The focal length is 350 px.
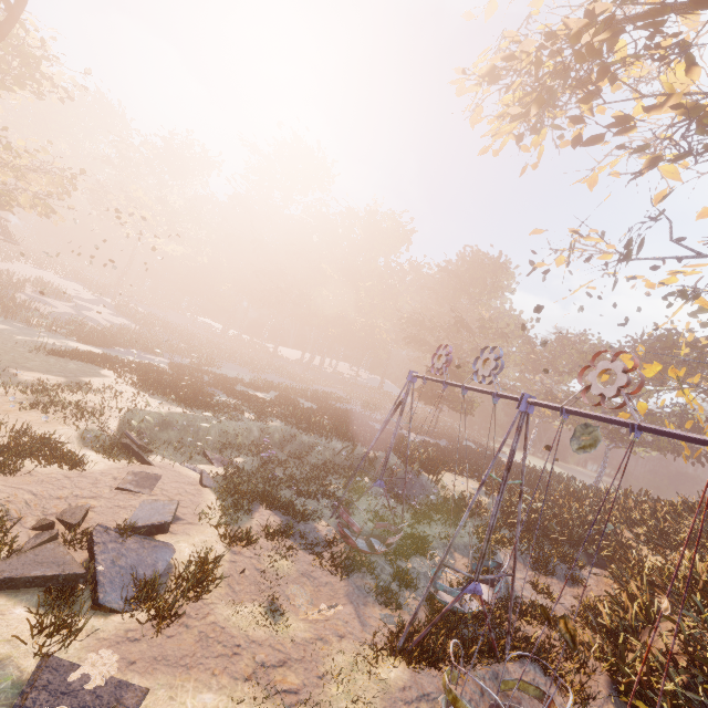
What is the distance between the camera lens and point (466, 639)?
8297 mm

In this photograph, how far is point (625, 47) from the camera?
599 inches

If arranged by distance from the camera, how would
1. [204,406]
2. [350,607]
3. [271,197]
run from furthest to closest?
[271,197] > [204,406] > [350,607]

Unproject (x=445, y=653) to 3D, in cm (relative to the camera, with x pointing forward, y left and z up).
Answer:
(767, -198, -649)

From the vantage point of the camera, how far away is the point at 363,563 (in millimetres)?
10680

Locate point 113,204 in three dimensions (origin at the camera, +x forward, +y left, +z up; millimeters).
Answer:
(49500, 33645, 20960)

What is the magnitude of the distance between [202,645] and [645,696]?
1016 centimetres

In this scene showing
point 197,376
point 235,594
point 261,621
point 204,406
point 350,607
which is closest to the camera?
point 261,621

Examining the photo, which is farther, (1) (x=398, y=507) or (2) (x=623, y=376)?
(1) (x=398, y=507)

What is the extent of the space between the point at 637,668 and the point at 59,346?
32.5m

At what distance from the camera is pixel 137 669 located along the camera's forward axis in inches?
222

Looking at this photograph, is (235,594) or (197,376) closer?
(235,594)

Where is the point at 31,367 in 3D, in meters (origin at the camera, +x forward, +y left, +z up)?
(18.41, 16.77, -0.72)

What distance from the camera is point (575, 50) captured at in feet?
42.9

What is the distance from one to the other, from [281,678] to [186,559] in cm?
370

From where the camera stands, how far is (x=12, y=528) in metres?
7.79

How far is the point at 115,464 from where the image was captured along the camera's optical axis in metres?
12.3

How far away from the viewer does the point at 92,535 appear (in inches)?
309

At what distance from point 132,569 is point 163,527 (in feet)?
6.51

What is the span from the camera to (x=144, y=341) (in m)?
37.0

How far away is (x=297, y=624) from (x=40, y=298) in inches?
1692

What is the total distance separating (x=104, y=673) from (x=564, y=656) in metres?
10.6

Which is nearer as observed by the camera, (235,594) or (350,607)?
(235,594)
